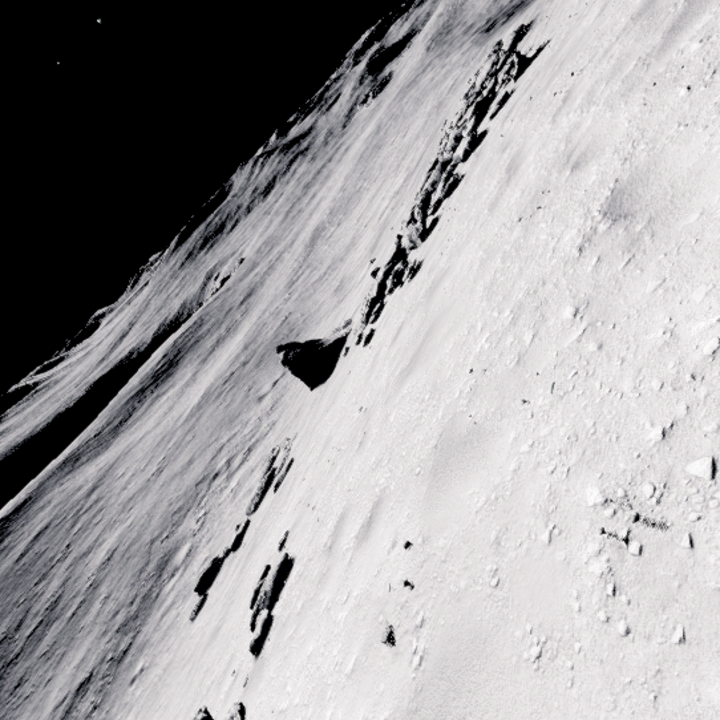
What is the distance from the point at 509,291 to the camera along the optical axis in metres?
3.83

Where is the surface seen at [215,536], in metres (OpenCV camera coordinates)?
(-5.56, 6.79, 17.34)

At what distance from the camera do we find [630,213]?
103 inches

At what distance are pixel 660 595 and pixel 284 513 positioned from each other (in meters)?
9.52

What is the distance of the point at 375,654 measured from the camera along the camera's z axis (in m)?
2.79

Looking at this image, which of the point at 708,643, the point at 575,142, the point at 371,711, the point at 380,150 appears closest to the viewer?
the point at 708,643

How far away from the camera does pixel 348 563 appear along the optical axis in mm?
4101

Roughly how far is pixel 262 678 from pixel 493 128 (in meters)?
11.4

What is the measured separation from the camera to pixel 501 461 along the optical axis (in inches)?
101

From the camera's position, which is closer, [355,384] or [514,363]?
[514,363]

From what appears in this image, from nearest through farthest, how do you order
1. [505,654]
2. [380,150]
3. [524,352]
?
[505,654], [524,352], [380,150]

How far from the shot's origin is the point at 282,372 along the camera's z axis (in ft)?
81.4

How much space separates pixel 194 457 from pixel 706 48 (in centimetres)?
2758

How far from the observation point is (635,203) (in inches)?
103

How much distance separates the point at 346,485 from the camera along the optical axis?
19.1 feet

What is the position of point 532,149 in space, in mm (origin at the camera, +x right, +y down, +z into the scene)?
(2440, -2988, 5721)

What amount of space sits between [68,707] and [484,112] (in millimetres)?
28744

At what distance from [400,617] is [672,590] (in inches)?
71.3

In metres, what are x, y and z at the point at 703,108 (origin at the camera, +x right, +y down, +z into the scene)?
(2.13, -1.57, 2.44)

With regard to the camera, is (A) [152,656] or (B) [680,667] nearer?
(B) [680,667]

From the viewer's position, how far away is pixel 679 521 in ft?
4.61

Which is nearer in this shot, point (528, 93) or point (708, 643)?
point (708, 643)

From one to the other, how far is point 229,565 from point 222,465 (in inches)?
368
